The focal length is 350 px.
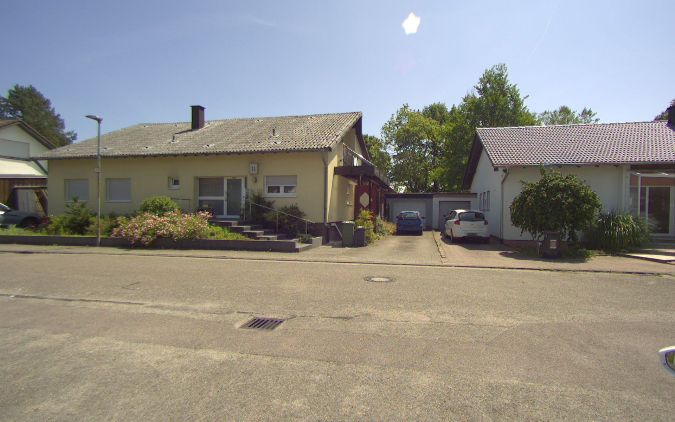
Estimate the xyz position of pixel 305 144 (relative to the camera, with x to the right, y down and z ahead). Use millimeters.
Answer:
(-1503, -2892, 15173)

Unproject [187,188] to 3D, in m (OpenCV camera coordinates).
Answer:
(-7.62, -1.22, 17.34)

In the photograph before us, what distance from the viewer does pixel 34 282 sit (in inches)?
272

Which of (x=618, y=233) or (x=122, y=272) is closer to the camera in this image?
(x=122, y=272)

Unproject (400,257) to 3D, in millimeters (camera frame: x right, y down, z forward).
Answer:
(1943, 1339, 11051)

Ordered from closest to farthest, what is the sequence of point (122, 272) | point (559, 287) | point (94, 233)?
point (559, 287), point (122, 272), point (94, 233)

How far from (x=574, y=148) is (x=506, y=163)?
3644 mm

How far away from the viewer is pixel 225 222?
14.0 metres

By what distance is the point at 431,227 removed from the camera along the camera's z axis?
79.8ft

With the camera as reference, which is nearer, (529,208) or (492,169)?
(529,208)

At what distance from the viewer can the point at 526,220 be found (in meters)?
12.7

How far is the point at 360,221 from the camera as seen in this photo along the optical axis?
1572 centimetres

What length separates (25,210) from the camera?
18.3m

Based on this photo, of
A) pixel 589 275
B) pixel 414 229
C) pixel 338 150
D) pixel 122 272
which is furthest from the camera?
pixel 414 229

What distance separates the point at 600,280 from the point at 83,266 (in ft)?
40.2

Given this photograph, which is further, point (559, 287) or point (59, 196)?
point (59, 196)

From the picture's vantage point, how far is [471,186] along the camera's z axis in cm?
2662

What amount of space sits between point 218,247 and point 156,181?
7.67m

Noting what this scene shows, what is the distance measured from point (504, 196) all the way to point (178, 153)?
16012 millimetres

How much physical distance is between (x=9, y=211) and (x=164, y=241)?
11166 millimetres

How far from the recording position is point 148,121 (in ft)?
83.1

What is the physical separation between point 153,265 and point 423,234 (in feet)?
48.8

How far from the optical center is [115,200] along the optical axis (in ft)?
60.2
